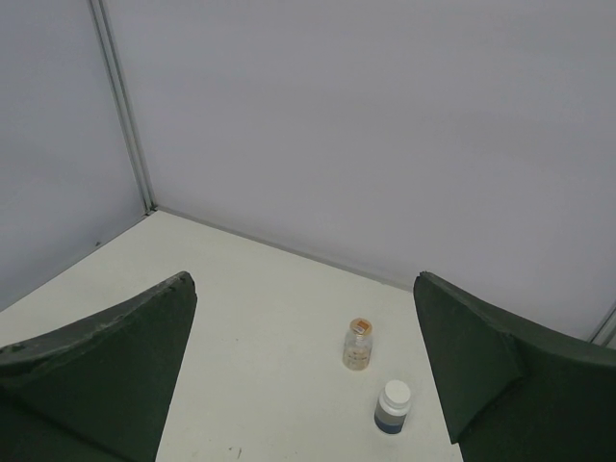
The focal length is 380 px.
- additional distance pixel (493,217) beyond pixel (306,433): 133 mm
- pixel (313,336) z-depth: 745 mm
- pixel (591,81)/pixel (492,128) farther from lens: Pixel (492,128)
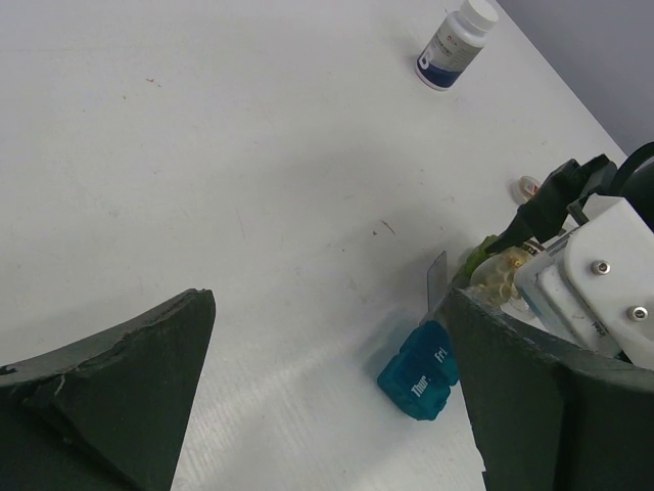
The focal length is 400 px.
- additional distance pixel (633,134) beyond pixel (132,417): 518 mm
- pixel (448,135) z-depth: 424 mm
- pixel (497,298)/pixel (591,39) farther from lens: Pixel (591,39)
